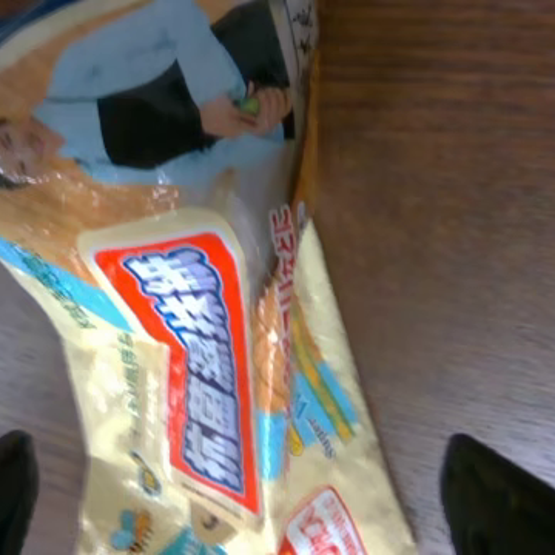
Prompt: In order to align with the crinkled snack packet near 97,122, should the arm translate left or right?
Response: left

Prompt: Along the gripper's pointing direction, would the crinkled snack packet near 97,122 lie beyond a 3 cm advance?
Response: yes

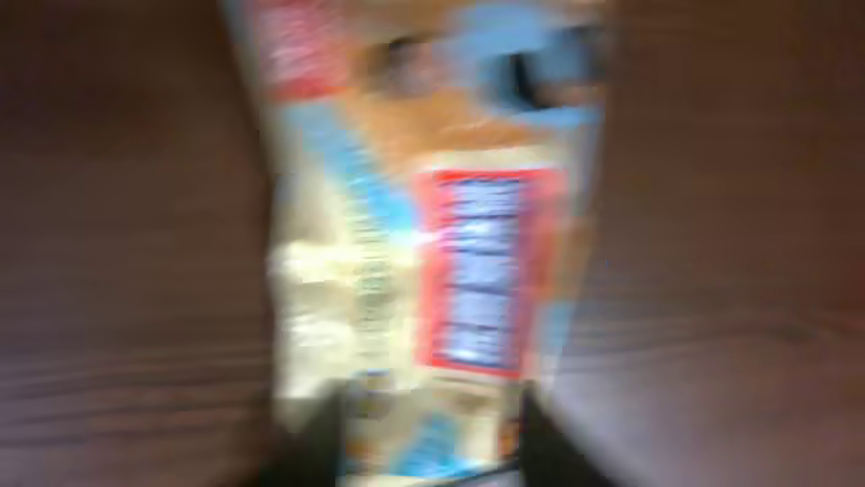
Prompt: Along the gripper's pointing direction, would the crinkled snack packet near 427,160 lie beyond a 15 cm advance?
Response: no

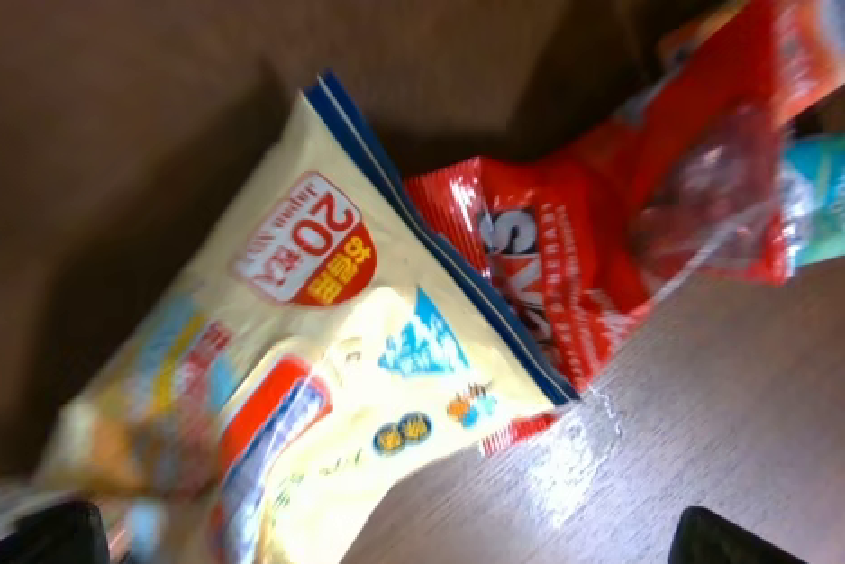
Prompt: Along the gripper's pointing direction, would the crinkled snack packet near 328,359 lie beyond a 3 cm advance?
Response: yes

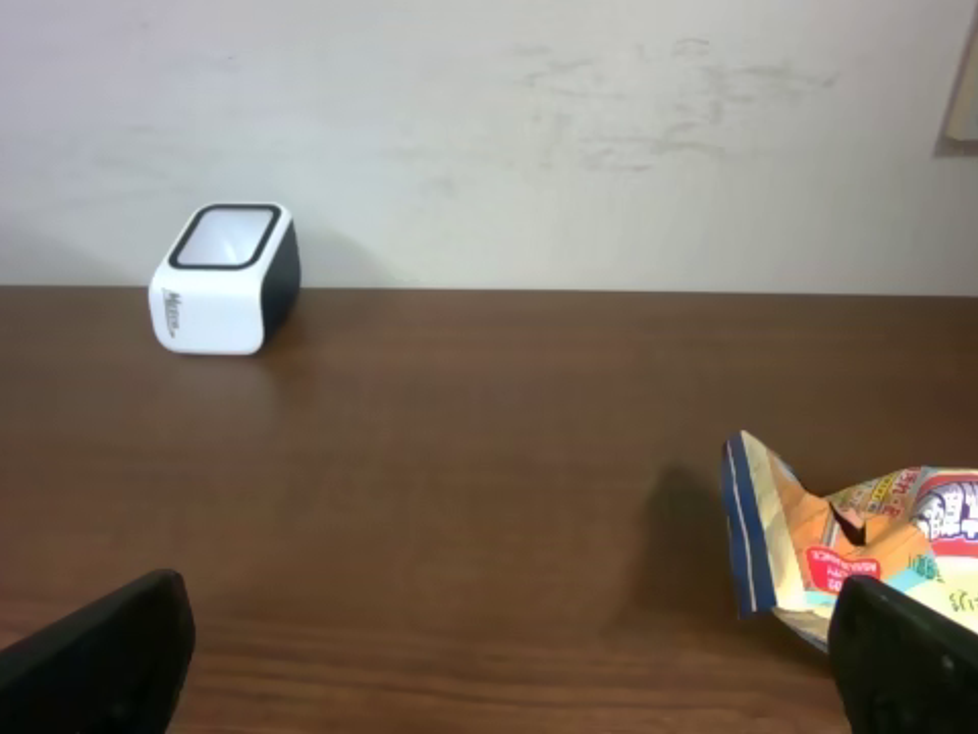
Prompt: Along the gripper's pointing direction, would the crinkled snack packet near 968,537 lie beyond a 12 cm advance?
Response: yes

